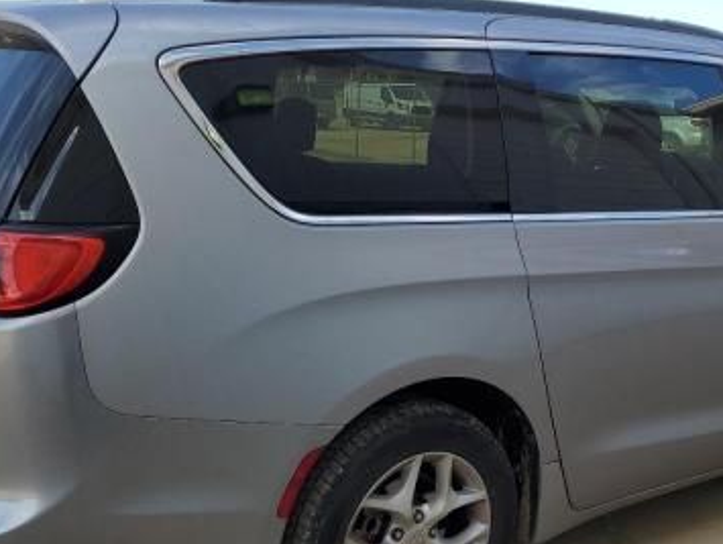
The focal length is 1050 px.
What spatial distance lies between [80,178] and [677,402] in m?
1.99

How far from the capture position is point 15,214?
90.0 inches

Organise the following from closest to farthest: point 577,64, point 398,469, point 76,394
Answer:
point 76,394, point 398,469, point 577,64

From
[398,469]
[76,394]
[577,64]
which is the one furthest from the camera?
[577,64]

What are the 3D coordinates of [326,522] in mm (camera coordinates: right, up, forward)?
(-85, -615, 2543)

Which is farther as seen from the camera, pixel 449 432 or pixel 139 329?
pixel 449 432

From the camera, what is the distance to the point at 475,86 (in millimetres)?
2907

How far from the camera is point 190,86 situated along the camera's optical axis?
2.43m

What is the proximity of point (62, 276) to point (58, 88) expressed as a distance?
43 centimetres

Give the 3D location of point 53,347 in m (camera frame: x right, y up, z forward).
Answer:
(-0.64, -0.16, 2.22)

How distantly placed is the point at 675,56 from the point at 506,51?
0.77m

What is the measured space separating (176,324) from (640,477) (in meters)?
1.69

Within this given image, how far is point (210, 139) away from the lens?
7.95ft

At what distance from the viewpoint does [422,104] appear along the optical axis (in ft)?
9.21

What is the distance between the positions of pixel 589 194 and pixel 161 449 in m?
1.48

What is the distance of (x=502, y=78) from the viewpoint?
296 cm

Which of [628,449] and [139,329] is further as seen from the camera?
[628,449]

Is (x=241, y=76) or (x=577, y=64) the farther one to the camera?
(x=577, y=64)

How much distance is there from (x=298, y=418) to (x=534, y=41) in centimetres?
135

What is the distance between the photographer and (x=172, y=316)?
2315mm

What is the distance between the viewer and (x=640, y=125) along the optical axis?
10.8 feet

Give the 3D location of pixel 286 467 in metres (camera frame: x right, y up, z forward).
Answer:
(-0.18, -0.46, 2.47)

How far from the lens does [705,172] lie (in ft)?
11.2
